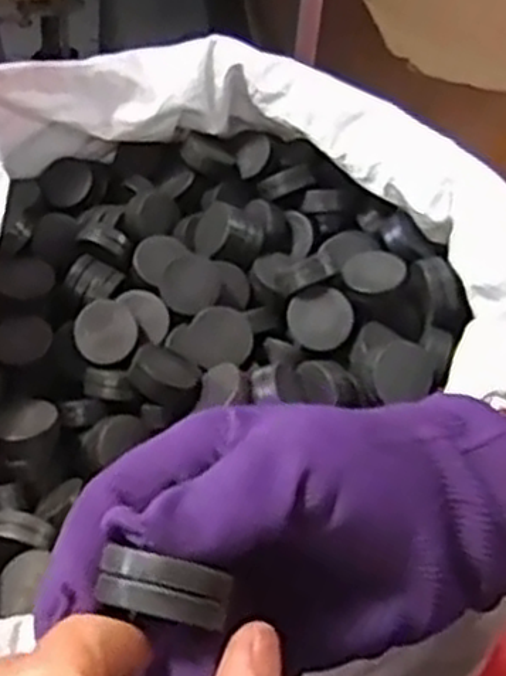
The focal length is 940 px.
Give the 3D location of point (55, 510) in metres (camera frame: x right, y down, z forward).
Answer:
(-0.087, 0.075, 0.424)

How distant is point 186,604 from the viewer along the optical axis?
0.236m

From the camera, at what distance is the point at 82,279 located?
514 mm

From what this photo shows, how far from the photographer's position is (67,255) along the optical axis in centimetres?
51.6

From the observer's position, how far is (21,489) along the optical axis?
1.444 feet

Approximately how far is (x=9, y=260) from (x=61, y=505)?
0.490ft

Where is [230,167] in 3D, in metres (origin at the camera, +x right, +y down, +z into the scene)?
(-0.013, -0.102, 0.556)

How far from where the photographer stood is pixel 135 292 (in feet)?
1.683

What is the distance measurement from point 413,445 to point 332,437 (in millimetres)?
28

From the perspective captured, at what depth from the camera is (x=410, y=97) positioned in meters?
1.266

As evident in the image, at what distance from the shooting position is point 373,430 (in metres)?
0.296

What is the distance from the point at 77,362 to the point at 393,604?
0.246 metres

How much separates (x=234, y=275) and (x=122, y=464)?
241mm

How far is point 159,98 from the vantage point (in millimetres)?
541

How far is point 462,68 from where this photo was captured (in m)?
0.890

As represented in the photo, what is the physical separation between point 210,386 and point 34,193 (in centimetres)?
16.6

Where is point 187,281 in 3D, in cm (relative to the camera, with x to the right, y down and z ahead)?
(-3.5, -3.0, 50.1)

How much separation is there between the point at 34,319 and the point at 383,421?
238mm
